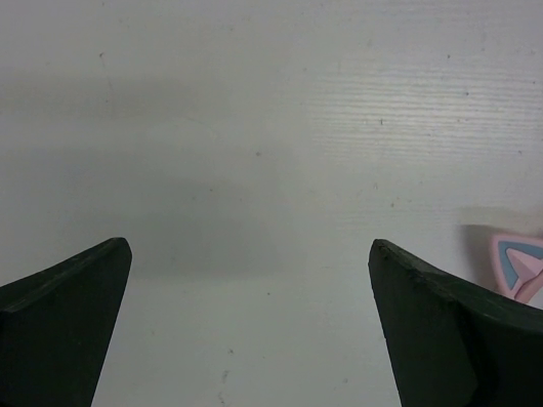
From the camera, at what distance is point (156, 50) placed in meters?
0.266

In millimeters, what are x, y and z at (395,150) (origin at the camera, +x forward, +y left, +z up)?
(278, -86, 38)

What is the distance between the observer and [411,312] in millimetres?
108

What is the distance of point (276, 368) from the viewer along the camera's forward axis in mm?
312

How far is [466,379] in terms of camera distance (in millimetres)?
80

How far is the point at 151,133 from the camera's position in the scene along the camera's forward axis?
0.905 ft

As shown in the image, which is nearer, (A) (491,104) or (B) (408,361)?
(B) (408,361)

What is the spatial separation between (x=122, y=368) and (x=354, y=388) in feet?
0.604

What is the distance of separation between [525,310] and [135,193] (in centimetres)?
25.4

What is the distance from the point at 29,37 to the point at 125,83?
0.072 meters

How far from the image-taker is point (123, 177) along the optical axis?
282 mm

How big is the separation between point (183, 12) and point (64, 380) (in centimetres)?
23.5

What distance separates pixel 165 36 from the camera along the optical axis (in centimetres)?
26.4

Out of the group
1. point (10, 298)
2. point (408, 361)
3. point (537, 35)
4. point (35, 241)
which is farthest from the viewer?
point (35, 241)

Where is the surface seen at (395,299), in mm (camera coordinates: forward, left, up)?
(121, -37, -29)

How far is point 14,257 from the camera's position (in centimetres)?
29.3

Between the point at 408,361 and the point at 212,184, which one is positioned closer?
the point at 408,361

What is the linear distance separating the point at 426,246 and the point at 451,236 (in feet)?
0.062

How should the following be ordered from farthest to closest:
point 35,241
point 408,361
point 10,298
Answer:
point 35,241, point 408,361, point 10,298

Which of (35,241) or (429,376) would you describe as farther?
(35,241)

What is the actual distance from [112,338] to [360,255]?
7.89 inches

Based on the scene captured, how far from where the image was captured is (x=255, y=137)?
0.277 metres

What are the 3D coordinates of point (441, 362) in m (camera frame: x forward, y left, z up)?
(0.091, -0.038, -0.036)
